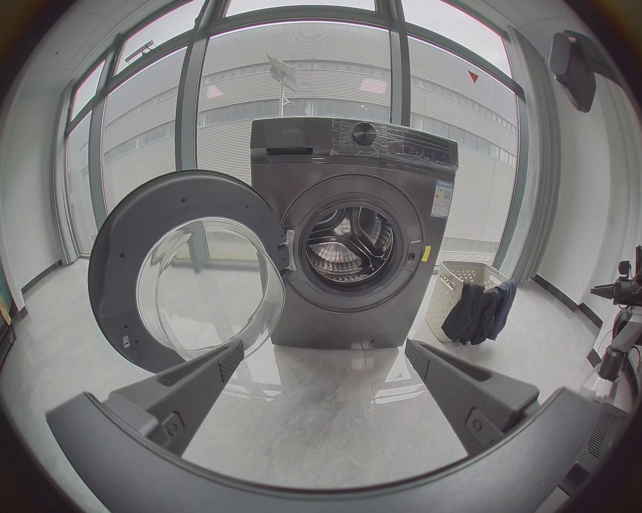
Q1. How far is the spot at <421, 109> from me, looking through this camera in centimeters? Roughly is fine.
A1. 89 centimeters.

Q2. If you measured from the camera, would the spot at <462, 249> or the spot at <184, 143> be closer?
A2. It's the spot at <184, 143>.

Q3. does the spot at <304, 299> sit closer to the lens than the spot at <287, 105> does
A3. Yes

Q4. What's the camera depth reading for the spot at <401, 373> in centimeters? Roughly is fine.
A4. Close to 58 centimeters.

Q5. Give the depth of the spot at <405, 245> relative to the camera. [centimeters] Roughly is fine.
A5. About 50 centimeters.

Q6. Any idea how far the spot at <421, 109> is from the spot at <401, 373> in centimeters? Roughly is fine.
A6. 161 centimeters

